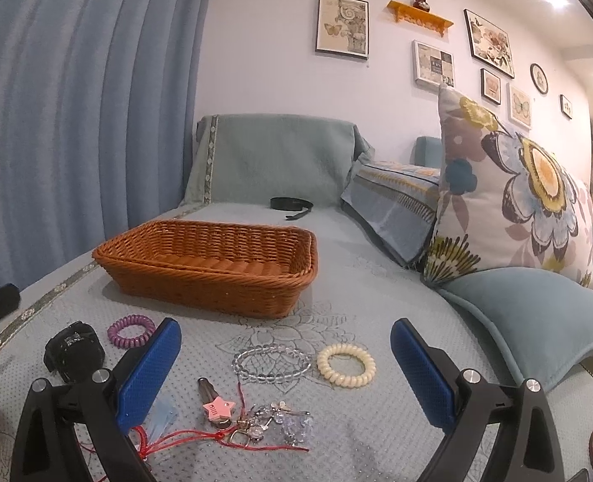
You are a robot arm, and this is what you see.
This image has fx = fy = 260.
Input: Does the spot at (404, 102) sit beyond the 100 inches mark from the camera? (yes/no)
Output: No.
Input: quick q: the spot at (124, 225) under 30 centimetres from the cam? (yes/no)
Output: No.
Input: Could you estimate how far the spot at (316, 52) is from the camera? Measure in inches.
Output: 45.5 inches.
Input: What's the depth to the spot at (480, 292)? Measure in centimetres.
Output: 30.8 centimetres.
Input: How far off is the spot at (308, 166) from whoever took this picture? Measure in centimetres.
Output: 116.2 centimetres.
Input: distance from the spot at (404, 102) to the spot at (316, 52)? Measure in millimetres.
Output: 576 millimetres.
